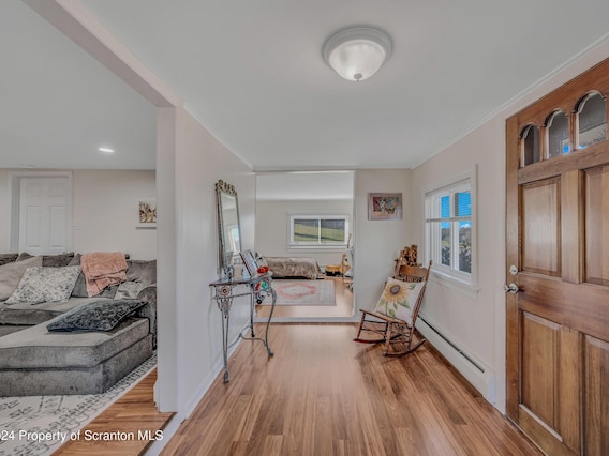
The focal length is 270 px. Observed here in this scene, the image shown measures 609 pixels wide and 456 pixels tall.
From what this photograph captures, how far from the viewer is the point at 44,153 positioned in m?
3.31

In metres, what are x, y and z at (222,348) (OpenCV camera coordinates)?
(-0.78, 1.17, 2.62)

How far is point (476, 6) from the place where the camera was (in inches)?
39.2

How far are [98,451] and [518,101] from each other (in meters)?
3.31

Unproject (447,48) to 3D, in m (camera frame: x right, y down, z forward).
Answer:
(0.69, -0.87, 1.24)

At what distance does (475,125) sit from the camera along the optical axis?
85.6 inches

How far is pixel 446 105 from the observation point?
6.04 ft

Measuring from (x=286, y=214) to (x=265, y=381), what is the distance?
6273 mm

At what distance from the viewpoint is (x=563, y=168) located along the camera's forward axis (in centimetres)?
135

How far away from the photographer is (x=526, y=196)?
1.62 metres

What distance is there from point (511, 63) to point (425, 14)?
69 cm

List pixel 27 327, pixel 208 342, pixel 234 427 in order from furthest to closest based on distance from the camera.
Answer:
pixel 27 327
pixel 208 342
pixel 234 427

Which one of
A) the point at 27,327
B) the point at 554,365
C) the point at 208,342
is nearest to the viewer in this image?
the point at 554,365

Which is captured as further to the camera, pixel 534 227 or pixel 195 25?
pixel 534 227

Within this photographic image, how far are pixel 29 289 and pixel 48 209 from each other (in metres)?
1.51

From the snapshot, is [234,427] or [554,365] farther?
[234,427]

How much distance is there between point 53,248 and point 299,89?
4.48 metres

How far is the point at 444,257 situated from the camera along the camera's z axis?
307 centimetres

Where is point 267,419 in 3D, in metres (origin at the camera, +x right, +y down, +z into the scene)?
(-0.25, 1.33, 1.86)

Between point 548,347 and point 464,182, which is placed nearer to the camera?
point 548,347

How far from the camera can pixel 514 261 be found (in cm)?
171

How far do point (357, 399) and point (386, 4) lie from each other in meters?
2.41

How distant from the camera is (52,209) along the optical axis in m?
4.07
